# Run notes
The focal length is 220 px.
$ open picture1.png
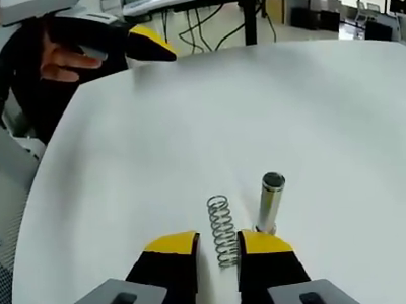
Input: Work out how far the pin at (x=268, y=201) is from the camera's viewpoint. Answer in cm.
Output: 10.5 cm
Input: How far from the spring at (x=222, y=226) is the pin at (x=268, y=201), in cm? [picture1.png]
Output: 5.3 cm
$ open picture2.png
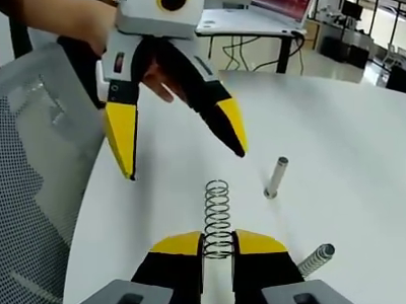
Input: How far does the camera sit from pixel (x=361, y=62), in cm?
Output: 379.7 cm
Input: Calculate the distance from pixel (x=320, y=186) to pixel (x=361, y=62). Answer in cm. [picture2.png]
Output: 552.1 cm
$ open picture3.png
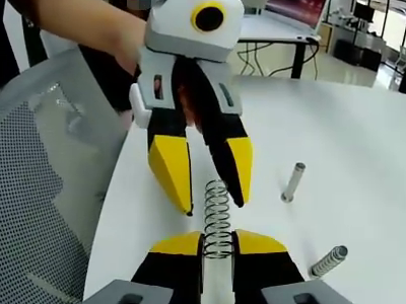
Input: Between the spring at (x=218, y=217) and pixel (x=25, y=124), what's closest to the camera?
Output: The spring at (x=218, y=217)
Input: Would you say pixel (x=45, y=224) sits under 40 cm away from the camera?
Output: Yes
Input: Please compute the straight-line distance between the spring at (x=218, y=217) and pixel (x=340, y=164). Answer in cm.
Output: 27.0 cm
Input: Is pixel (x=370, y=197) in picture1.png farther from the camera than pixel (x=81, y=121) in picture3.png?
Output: No
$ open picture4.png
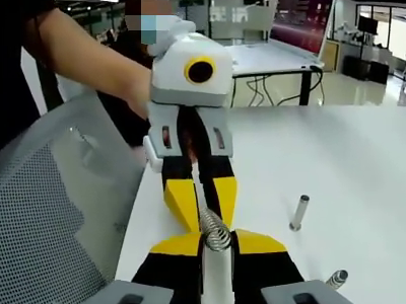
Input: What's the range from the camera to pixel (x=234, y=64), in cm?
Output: 48.2 cm
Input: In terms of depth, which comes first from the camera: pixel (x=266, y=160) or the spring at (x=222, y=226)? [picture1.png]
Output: The spring at (x=222, y=226)
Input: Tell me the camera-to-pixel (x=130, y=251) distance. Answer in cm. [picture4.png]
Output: 24.6 cm
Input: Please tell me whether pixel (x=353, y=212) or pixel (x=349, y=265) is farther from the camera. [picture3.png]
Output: Pixel (x=353, y=212)
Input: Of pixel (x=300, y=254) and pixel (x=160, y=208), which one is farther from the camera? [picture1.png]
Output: Pixel (x=160, y=208)
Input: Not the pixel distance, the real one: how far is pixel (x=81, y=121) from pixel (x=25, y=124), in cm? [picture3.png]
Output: 9.3 cm
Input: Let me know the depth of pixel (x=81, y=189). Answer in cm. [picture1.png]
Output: 18.7 cm
